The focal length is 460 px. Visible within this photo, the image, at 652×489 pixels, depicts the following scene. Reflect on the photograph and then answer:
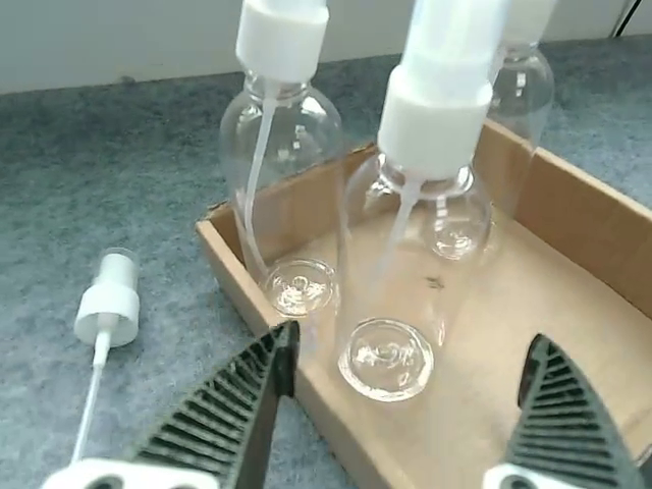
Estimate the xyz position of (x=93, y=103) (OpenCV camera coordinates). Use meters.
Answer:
(-0.173, -0.101, 0.327)

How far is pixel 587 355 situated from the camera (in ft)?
0.623

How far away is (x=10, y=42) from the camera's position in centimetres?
31.4

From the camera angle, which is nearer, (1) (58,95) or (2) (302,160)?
(2) (302,160)

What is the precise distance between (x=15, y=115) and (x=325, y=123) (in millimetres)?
282

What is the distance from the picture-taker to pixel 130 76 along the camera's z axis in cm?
34.9

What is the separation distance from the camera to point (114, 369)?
18.5 centimetres

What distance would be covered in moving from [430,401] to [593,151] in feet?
0.695

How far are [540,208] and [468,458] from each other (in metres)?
0.127

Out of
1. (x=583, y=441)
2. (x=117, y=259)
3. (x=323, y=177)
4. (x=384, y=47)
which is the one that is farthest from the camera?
(x=384, y=47)

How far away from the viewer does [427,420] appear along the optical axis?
0.559 ft

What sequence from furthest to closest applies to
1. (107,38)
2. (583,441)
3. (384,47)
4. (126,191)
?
(384,47), (107,38), (126,191), (583,441)

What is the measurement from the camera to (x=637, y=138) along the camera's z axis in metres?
0.306

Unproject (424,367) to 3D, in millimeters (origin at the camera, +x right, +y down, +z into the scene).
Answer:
(31, 44, 167)

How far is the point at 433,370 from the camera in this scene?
7.22 inches

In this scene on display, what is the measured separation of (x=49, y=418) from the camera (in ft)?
0.563

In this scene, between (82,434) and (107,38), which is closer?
(82,434)

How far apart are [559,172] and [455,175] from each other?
0.125m

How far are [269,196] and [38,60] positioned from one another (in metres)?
0.278

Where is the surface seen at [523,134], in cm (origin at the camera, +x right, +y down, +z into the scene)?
(7.2, -4.3, 17.9)

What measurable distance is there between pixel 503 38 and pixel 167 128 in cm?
22.7

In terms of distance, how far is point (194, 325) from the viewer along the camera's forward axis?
7.87 inches

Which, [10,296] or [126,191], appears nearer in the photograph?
[10,296]
